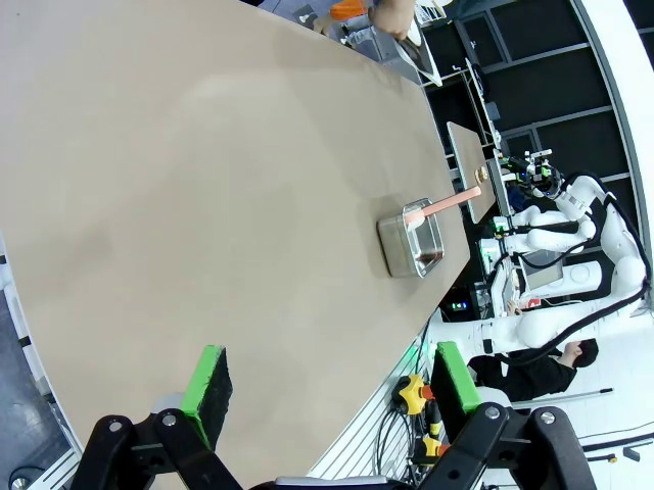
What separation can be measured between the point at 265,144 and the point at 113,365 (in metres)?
0.30

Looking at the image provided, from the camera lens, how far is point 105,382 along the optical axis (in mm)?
223

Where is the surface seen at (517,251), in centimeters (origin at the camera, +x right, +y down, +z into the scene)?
(111.1, 0.4, 195.6)

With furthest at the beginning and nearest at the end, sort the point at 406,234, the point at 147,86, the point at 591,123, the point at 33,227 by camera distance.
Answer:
1. the point at 591,123
2. the point at 406,234
3. the point at 147,86
4. the point at 33,227

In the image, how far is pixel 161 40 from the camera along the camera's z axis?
313 mm

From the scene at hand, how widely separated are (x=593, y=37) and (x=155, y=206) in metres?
5.17

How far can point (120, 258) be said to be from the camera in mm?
254

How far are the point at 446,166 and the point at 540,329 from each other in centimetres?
58.8

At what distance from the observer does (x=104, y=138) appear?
25.5 centimetres

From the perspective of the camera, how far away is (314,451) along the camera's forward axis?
386mm

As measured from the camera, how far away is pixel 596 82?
3.36 metres

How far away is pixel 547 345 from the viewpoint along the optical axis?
84.9 centimetres

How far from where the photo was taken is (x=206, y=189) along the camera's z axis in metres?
0.34

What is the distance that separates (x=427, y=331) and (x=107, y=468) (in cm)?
112.1

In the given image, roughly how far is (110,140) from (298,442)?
354 mm

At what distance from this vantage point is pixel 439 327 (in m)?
1.12

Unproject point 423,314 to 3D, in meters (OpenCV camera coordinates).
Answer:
(0.200, 0.131, 0.734)

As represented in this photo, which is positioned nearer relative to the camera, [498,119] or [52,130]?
[52,130]

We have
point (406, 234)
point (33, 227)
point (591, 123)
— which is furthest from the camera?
point (591, 123)

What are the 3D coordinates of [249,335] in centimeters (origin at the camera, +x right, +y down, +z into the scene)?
(-7.4, 8.2, 35.0)

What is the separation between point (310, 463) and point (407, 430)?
2.009ft

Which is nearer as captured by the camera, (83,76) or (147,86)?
(83,76)

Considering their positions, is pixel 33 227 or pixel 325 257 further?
pixel 325 257
